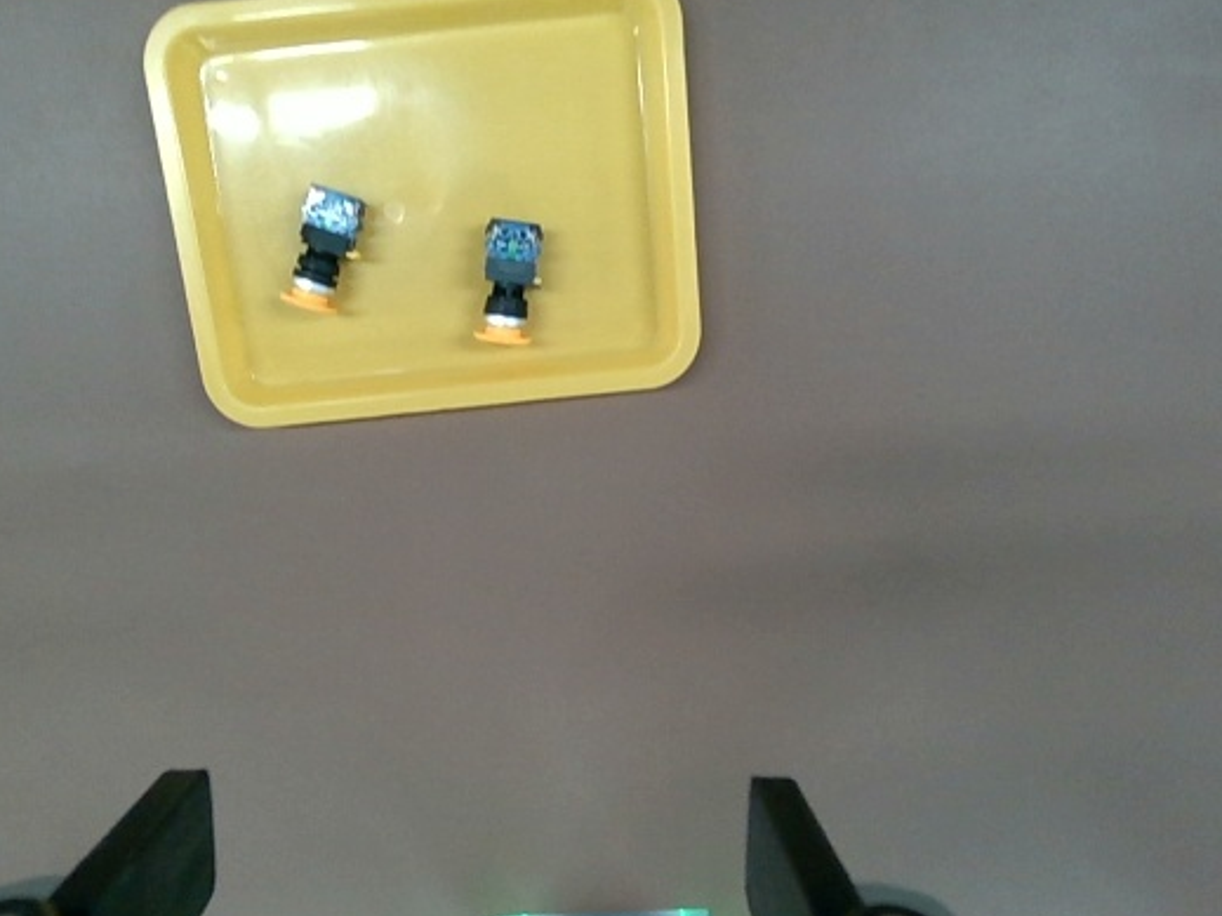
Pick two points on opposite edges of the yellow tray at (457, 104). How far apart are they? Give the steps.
Actual span ≈ 33.3 cm
Edges: (176, 221), (689, 168)
Span in pixels = √((689 - 176)² + (221 - 168)²) = 516 px
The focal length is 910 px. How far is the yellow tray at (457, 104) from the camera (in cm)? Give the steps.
Depth = focal length × actual span / span in pixels = 910 × 33.3 / 516 = 58.7 cm
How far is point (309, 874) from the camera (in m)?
0.728
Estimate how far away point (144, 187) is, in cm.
60.3
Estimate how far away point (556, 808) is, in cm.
71.5
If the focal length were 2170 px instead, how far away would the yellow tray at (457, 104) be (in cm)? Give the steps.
Depth = focal length × actual span / span in pixels = 2170 × 33.3 / 516 = 140.0 cm
